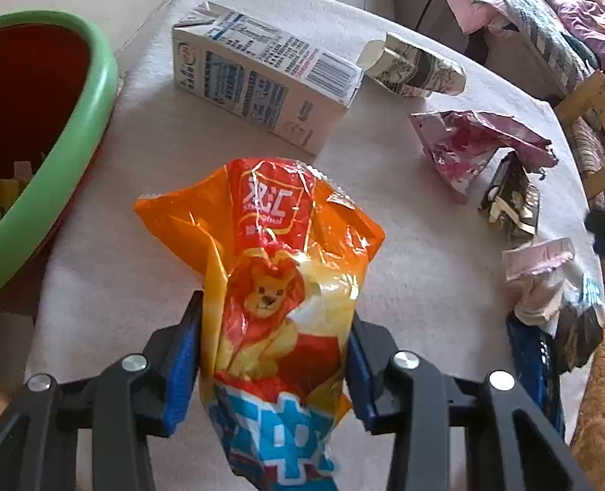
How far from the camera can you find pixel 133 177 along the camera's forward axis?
0.16 meters

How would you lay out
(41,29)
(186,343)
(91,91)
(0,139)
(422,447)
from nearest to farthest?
(422,447) → (186,343) → (91,91) → (41,29) → (0,139)

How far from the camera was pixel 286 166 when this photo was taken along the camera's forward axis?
5.10 inches

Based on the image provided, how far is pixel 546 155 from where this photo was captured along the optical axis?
215 mm

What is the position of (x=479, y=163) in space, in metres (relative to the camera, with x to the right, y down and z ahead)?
(0.145, -0.063, 0.236)

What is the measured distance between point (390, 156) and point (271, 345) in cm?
18.0

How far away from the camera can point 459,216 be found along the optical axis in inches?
9.09

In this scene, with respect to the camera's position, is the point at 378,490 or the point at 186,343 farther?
the point at 378,490

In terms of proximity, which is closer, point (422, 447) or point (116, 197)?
point (422, 447)

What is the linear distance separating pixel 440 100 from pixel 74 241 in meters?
0.32

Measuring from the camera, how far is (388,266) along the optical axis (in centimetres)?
19.7

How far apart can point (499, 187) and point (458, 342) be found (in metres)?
0.13

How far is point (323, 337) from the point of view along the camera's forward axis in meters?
0.09

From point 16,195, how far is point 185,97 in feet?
0.74

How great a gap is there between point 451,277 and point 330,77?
149 mm

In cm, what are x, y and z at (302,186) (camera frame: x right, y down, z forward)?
(0.0, -2.3, 12.9)

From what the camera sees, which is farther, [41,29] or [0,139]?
[0,139]

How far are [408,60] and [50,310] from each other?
28.9 cm

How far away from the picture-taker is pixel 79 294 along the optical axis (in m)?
0.14

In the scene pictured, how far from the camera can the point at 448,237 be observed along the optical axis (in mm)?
220

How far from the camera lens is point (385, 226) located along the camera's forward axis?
205mm

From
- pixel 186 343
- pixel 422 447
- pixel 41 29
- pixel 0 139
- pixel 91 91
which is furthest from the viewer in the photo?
pixel 0 139

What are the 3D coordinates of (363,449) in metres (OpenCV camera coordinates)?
(0.036, 0.113, 0.157)
